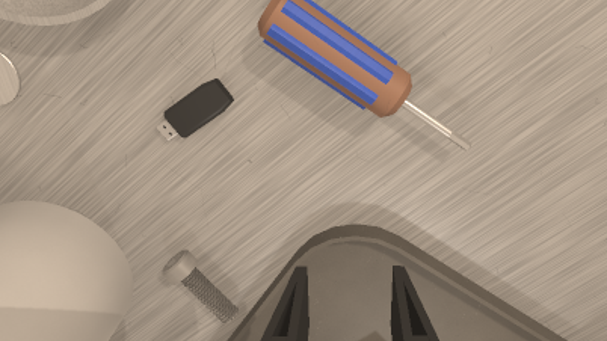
- Estimate how far from the lens the bolt at (200,285) is. [millimetres] Number only.
= 252
- Measure the mug at (6,304) to the screwdriver at (342,59), straight line. [millimetres] Number only.
= 151
- Estimate depth: the screwdriver at (342,59). [millimetres] Number only.
= 187
- What is the distance between the camera and the plug at (195,109) in millimetres? Number only.
= 219
